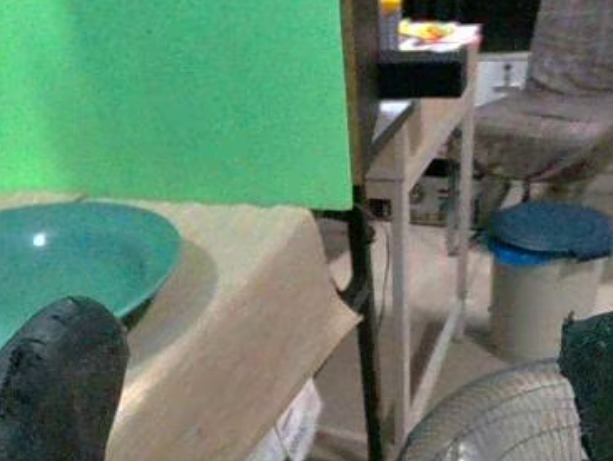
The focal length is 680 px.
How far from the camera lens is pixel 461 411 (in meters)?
0.677

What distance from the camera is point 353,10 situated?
1.551ft

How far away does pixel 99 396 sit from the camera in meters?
0.088

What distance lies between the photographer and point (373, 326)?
73.6cm

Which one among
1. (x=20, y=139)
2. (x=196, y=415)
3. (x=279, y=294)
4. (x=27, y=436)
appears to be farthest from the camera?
(x=20, y=139)

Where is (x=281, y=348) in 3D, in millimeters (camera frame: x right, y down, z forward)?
(-17, 82, 466)

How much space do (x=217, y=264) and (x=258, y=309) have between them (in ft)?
0.145

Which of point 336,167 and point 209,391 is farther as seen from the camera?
point 336,167

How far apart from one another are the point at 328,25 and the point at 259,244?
0.510 feet

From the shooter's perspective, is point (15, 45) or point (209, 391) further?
point (15, 45)

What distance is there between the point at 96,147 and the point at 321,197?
0.673 ft

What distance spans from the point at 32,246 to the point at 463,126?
2.984 feet

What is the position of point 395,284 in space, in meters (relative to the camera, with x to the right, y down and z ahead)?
(0.120, 0.075, 0.918)

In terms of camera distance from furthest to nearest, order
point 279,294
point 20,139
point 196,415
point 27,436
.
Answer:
point 20,139 → point 279,294 → point 196,415 → point 27,436

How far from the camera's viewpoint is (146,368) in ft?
1.145

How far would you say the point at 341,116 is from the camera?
19.36 inches

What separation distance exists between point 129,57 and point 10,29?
0.118m

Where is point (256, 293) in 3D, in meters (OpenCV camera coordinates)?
(-0.033, 0.041, 0.439)

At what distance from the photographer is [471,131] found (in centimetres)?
124.0

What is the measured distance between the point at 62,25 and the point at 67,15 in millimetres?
10

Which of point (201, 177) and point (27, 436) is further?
point (201, 177)

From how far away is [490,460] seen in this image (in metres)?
0.682

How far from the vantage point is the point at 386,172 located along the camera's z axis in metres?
0.867
